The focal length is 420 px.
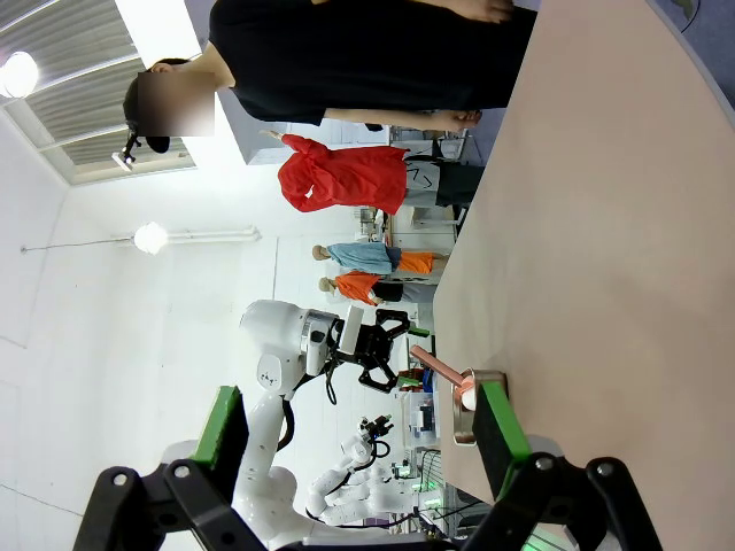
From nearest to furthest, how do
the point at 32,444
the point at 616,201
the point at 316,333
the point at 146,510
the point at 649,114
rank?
1. the point at 146,510
2. the point at 649,114
3. the point at 616,201
4. the point at 316,333
5. the point at 32,444

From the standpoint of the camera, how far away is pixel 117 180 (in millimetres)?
4355

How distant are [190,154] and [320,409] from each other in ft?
11.04

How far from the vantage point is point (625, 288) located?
1.027ft

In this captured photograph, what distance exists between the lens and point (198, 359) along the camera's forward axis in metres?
4.61

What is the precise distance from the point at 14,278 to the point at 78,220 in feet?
4.31

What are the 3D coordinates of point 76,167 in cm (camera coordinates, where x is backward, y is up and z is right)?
(-435.3, 152.5, -383.4)

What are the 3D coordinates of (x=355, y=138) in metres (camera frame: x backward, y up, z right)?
(-4.350, 1.580, -0.150)

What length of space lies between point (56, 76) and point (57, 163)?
4.092 ft

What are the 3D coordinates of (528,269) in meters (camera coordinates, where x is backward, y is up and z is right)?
(-0.544, 0.020, 0.219)

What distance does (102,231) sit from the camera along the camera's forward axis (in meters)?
4.66

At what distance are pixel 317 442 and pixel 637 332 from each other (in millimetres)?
4852

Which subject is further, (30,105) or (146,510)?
(30,105)

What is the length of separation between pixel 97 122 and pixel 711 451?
17.257ft

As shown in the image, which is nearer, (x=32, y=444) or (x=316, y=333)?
(x=316, y=333)

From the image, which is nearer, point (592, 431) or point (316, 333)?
point (592, 431)

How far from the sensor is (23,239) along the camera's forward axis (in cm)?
338.9

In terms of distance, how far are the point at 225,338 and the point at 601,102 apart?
4967mm

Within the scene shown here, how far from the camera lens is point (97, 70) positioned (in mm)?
3163

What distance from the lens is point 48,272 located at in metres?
3.73

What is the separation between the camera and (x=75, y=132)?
3.84m

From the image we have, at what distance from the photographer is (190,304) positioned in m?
4.86

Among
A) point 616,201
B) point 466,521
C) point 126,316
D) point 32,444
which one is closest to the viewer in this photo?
point 616,201
